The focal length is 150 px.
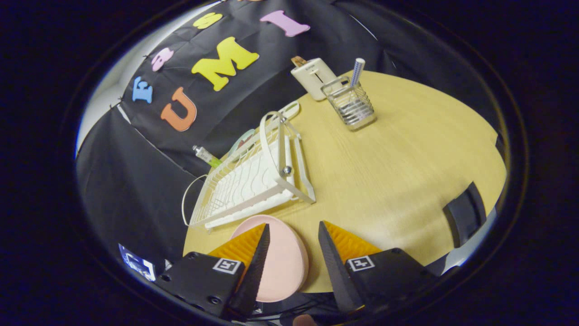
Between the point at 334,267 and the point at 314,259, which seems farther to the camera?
the point at 314,259

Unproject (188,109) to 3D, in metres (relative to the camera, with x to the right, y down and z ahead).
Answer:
(-0.706, -0.437, 0.708)

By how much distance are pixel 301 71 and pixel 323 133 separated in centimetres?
28.1

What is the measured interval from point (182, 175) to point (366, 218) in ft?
4.123

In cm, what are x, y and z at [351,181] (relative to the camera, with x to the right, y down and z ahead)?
(8.5, 2.5, 20.2)

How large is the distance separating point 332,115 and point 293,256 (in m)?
0.400

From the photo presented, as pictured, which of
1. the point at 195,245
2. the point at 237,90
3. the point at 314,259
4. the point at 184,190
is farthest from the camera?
the point at 184,190

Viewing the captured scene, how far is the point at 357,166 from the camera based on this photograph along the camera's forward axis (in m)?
0.214

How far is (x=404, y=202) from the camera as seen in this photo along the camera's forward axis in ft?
0.423

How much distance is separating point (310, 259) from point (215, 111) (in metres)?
0.957

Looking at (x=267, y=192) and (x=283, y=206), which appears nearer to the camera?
(x=267, y=192)

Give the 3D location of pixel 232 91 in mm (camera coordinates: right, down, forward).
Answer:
(-354, -502, 682)

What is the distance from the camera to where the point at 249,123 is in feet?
2.768

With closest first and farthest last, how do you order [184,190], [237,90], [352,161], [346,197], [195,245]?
1. [346,197]
2. [352,161]
3. [195,245]
4. [237,90]
5. [184,190]

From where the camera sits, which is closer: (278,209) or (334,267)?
(334,267)

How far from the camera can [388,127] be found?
226 millimetres

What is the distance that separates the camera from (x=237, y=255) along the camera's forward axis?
0.261 feet

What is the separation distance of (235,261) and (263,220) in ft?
0.602

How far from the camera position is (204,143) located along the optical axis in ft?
2.978

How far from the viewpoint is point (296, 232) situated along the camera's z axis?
0.197m

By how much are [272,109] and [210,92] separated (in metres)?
0.423

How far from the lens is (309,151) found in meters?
0.329

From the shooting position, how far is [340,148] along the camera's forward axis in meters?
0.269
